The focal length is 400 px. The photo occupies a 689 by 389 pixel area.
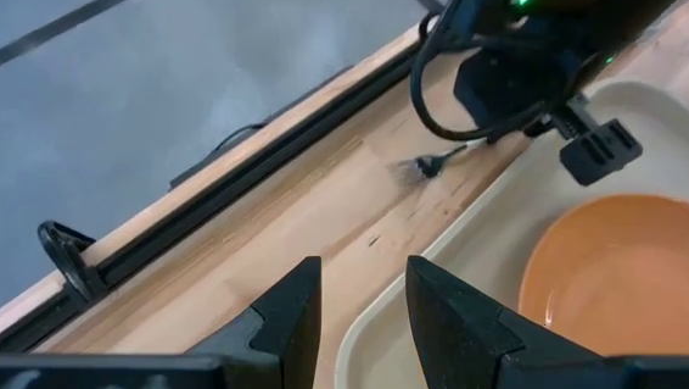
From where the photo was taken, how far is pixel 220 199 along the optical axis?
347 mm

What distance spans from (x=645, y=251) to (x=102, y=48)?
5.836 feet

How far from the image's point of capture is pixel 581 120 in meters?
0.305

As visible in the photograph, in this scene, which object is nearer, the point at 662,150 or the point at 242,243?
the point at 242,243

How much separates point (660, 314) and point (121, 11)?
6.251 feet

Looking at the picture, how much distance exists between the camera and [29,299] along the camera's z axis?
30.4 cm

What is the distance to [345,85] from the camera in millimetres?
398

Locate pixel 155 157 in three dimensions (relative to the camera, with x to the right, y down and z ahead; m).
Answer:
(-0.661, -0.127, 1.357)

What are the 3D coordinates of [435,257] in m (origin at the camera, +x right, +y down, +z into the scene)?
(0.077, 0.054, 0.335)

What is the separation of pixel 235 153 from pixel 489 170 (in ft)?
0.809

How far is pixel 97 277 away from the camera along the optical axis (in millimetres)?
304

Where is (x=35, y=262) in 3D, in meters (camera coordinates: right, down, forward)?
(-0.967, 0.213, 1.187)

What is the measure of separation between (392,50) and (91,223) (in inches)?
48.37

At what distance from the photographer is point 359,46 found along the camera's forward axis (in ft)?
5.329

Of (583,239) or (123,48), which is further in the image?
(123,48)

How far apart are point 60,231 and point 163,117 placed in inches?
47.87

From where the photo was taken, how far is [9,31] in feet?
4.919

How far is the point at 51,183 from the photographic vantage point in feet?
4.215

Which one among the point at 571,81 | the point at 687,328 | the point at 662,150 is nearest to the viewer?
the point at 571,81

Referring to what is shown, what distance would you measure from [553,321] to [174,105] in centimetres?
143.4

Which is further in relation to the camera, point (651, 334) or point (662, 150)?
point (662, 150)

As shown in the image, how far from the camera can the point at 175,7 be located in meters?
1.608

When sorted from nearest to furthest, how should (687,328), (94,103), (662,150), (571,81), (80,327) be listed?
(571,81), (80,327), (687,328), (662,150), (94,103)
